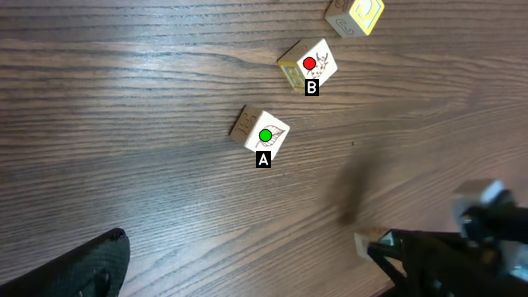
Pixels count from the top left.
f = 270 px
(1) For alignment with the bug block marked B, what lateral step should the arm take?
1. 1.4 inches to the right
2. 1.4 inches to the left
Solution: 1.
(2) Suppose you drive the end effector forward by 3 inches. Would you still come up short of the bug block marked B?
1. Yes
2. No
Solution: 1.
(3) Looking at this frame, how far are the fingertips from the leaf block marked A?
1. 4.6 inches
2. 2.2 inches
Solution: 1.
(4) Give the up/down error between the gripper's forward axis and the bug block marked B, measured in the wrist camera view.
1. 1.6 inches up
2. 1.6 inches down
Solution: 1.
